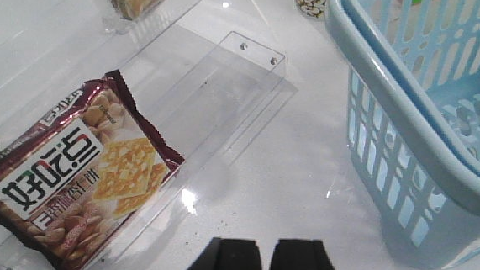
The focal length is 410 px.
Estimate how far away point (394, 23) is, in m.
0.345
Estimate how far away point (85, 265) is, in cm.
36.6
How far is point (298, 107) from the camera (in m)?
0.470
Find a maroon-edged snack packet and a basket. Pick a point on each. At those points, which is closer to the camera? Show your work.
Maroon-edged snack packet: pixel (92, 161), depth ≈ 33.4 cm
Basket: pixel (443, 60), depth ≈ 40.8 cm
Compare the depths: 33.4 < 40.8
Closer: maroon-edged snack packet
